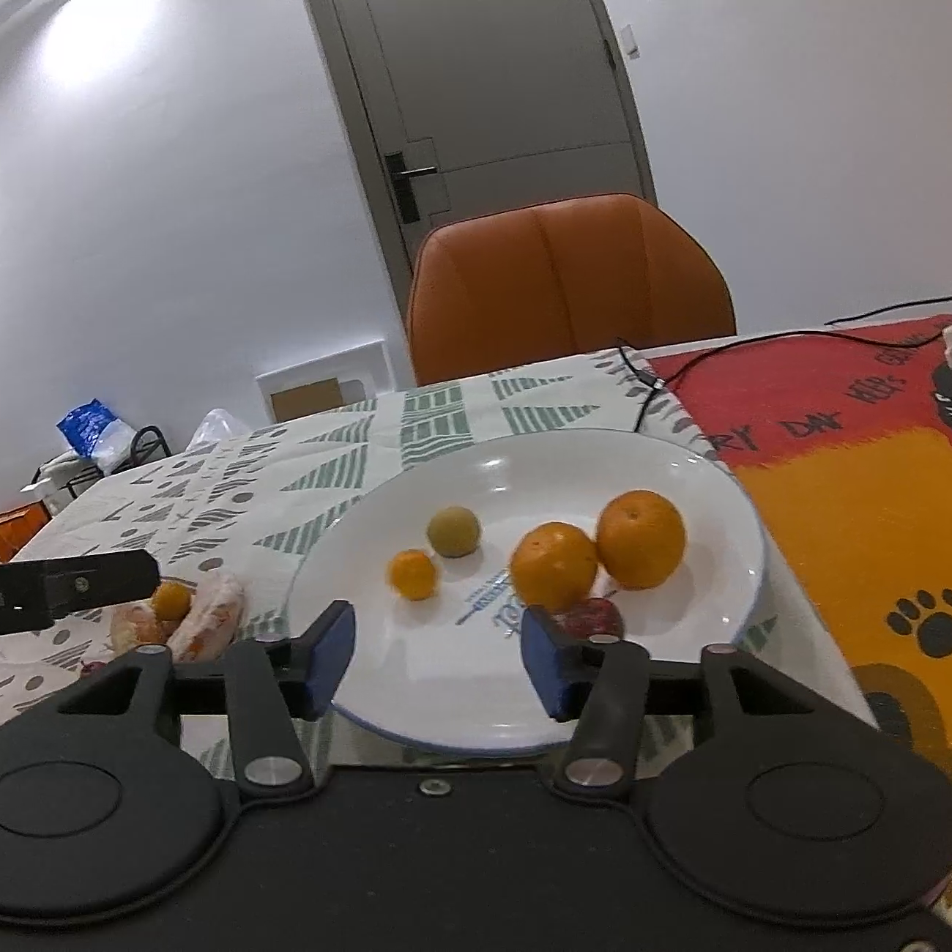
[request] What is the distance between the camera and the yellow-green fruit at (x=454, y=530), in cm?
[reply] 27.8 centimeters
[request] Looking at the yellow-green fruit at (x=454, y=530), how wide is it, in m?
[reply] 0.028 meters
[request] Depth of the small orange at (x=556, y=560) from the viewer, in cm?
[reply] 21.8 centimeters
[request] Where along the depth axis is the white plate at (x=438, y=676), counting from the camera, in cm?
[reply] 21.8 centimeters
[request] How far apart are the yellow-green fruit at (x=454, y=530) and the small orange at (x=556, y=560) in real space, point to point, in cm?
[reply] 7.2 centimeters
